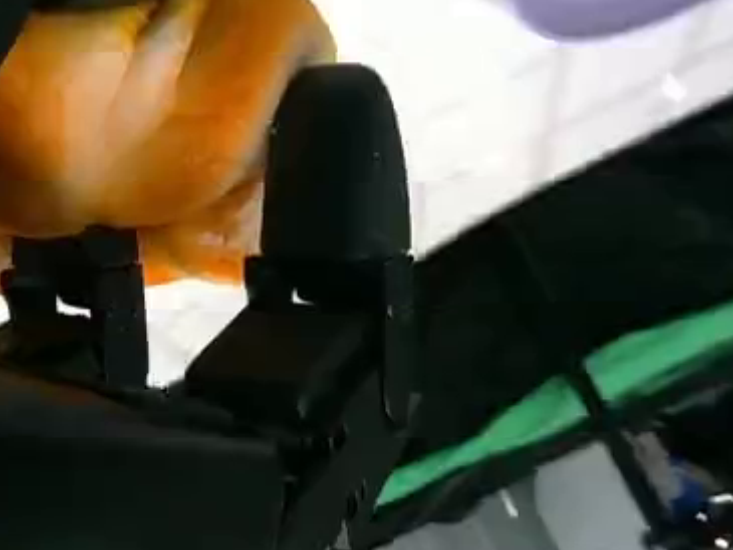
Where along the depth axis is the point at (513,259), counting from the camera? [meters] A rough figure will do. The estimated depth of the point at (513,259) from the camera is 0.87 meters.
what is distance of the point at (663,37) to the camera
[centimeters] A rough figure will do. Seen from the camera, the point at (663,37) lies at a depth of 42 centimeters.
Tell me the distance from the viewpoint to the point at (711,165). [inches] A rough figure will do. Seen from the camera, the point at (711,165) lies at a depth of 37 inches.
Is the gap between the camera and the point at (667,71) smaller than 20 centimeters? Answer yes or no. no
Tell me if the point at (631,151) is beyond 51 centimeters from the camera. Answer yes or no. yes
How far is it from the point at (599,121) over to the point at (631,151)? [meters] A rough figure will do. Going straight from the point at (599,121) to the point at (631,151) covers 0.46 meters.
